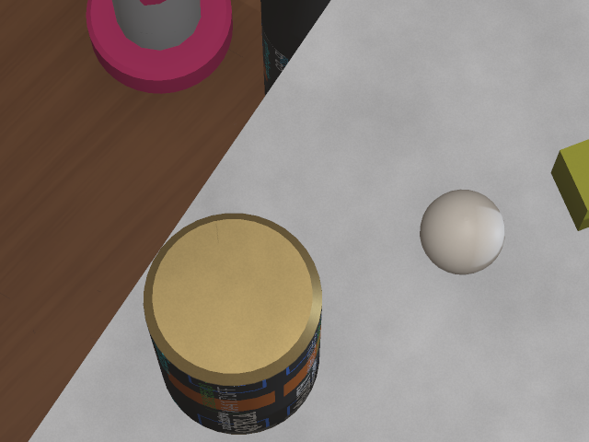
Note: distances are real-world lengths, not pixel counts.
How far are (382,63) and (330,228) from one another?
89 millimetres

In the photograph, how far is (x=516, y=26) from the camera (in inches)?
36.03

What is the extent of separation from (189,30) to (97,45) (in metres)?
0.073

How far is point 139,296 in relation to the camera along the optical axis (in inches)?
34.36

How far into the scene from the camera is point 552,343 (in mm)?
865

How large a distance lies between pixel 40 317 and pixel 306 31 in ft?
1.042

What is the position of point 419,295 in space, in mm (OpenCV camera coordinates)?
(59, 35, 873)

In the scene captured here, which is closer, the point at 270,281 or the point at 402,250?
the point at 270,281

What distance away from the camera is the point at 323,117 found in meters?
0.900

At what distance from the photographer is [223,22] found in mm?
1432

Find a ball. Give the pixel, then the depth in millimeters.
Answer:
[462, 232], 841 millimeters

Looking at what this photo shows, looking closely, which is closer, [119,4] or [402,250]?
[402,250]

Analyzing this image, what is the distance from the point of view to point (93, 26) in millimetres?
1431

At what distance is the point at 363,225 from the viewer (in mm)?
883

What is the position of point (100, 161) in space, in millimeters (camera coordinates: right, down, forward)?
(-151, -46, 1434)

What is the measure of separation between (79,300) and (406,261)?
567mm

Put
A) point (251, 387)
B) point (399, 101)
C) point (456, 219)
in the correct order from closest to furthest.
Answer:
point (251, 387) < point (456, 219) < point (399, 101)

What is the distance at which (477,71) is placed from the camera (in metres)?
0.908
